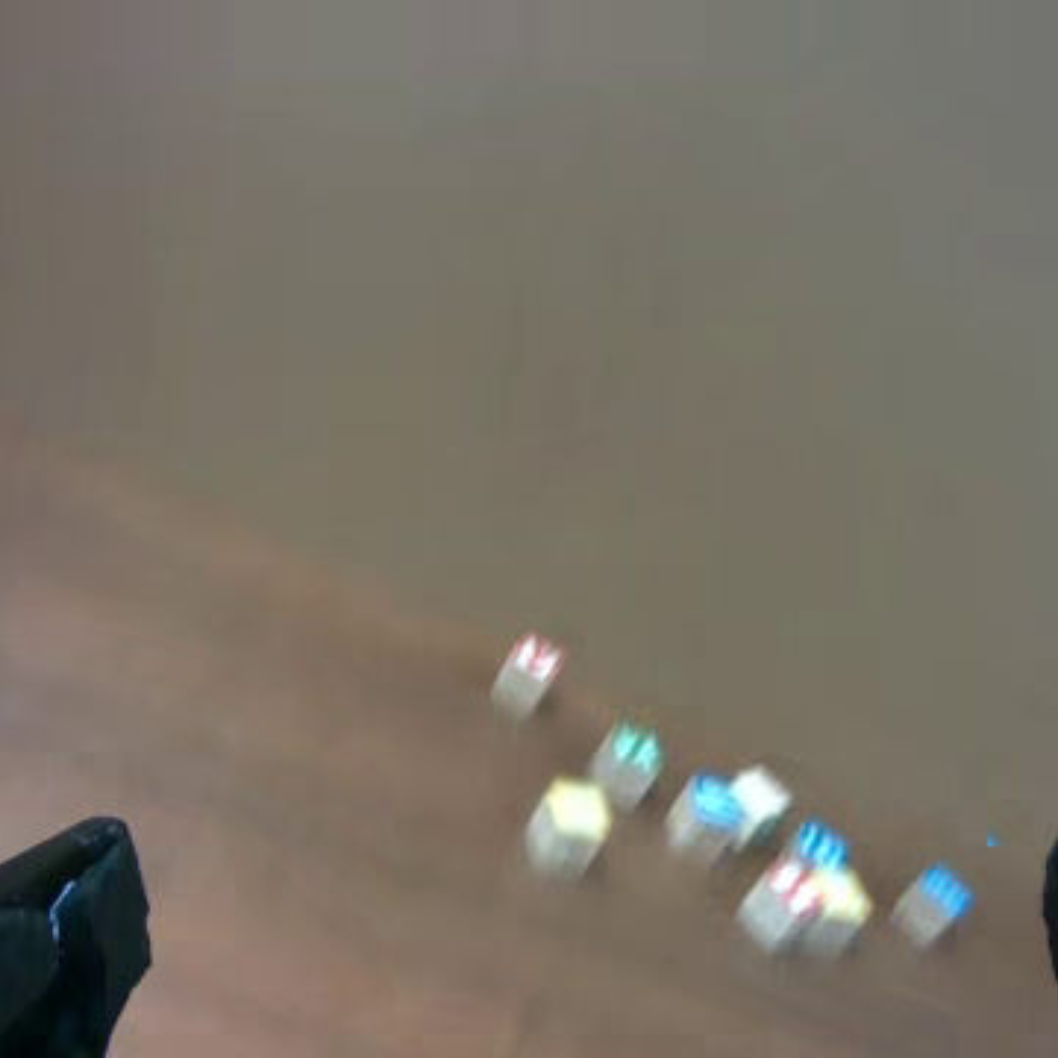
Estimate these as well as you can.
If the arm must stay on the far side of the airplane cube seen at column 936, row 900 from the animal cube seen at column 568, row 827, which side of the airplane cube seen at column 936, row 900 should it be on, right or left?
right
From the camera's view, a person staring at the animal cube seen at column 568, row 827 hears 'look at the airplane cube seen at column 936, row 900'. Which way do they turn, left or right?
right
